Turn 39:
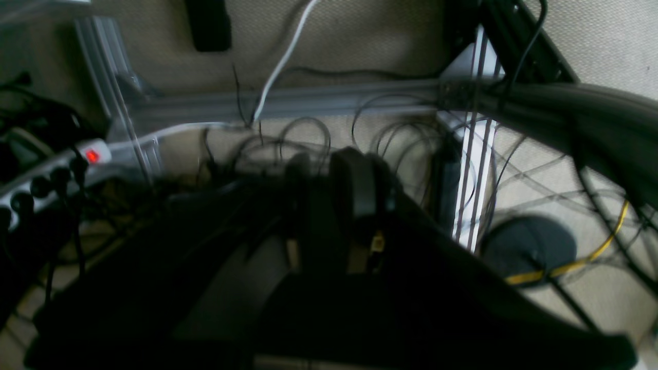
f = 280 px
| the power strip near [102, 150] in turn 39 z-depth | 58.8 centimeters |
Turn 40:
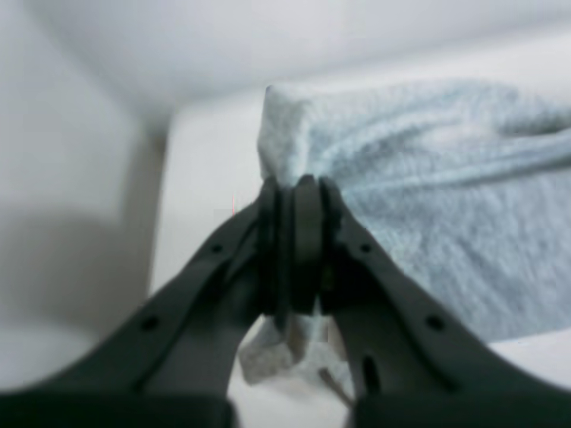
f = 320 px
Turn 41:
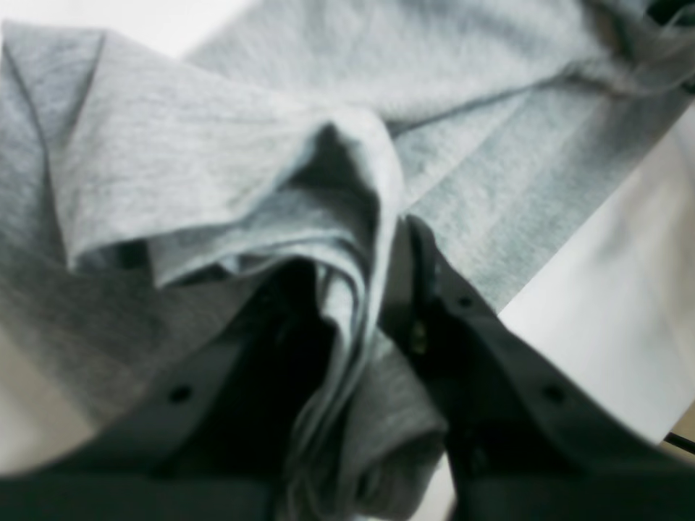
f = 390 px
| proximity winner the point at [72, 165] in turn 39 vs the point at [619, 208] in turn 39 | The point at [72, 165] in turn 39 |
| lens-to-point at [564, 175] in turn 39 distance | 65.8 centimeters |
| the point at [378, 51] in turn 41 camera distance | 18.1 centimeters |
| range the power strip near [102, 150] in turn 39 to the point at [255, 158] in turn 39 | 32.4 centimeters |
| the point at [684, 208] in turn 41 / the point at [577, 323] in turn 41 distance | 10.3 centimeters |
